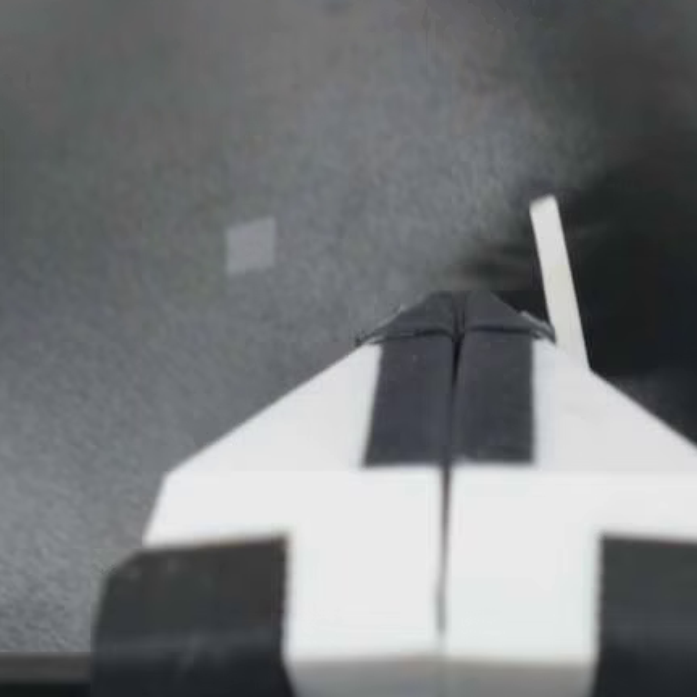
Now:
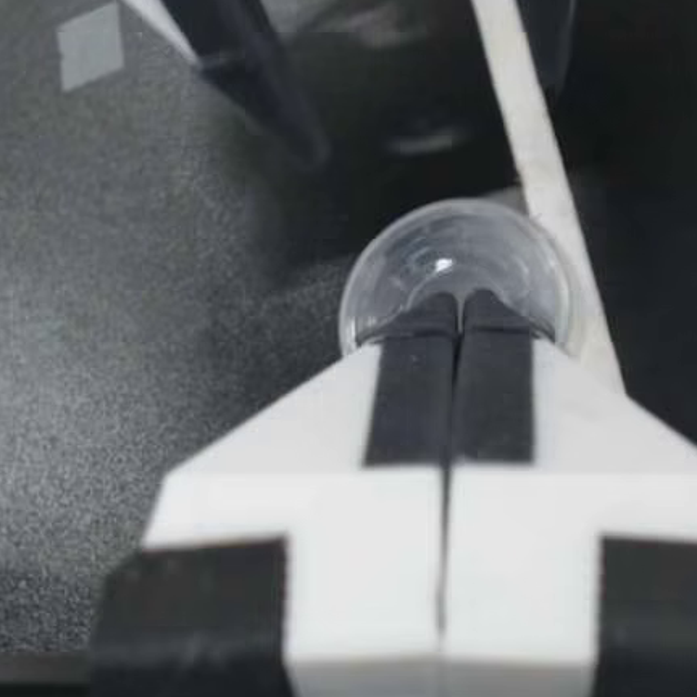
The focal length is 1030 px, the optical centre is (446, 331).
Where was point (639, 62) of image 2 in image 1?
[648, 309]
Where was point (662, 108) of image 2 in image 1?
[661, 342]
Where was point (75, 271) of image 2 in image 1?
[220, 404]
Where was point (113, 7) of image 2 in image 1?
[271, 221]
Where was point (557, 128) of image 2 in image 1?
[587, 346]
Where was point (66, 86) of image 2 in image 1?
[229, 271]
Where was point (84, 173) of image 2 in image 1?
[236, 335]
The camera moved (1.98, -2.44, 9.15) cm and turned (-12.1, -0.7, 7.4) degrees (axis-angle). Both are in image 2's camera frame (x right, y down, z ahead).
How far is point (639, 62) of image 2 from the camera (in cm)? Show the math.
In image 1: (648, 309)
Lens distortion: small
Without the rotation = (648, 309) rotated by (12.1, 0.7, -7.4) degrees = (648, 59)
Disparity in x = 648 - 639 = 9 px, too small to triangulate
Depth by eye: about 22.8 cm
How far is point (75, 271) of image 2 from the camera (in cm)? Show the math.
In image 1: (220, 404)
Lens distortion: small
Without the rotation = (220, 404) rotated by (12.1, 0.7, -7.4) degrees = (229, 214)
Disparity in x = 229 - 75 = 154 px
Pixels from centre = 229 - 446 = -217 px
Depth = (focal length * move right - pixels from centre * move ahead) / disparity = (1030 * 1.98 - (-217) * 9.15) / 154 = (2039.4 - (-1985.55)) / 154 = 4024.95 / 154 = 26.1 cm
